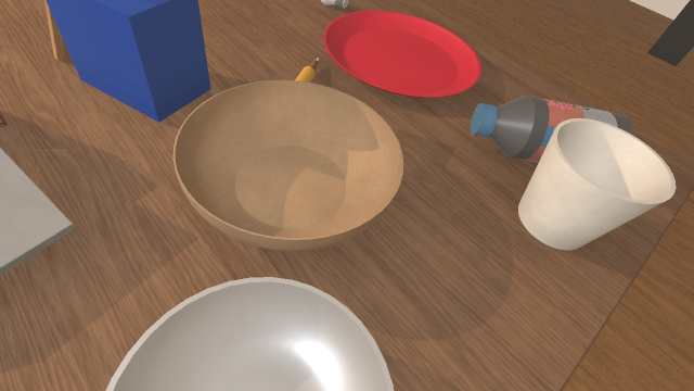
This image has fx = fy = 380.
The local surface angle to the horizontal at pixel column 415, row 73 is 0°.
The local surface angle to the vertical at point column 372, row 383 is 26°.
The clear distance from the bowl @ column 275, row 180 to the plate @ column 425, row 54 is 0.075 m.
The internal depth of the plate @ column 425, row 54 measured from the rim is 0.013 m.
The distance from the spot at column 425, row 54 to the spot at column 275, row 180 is 0.287 m.
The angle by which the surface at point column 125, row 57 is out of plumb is 0°.
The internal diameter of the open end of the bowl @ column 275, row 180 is 0.160 m.
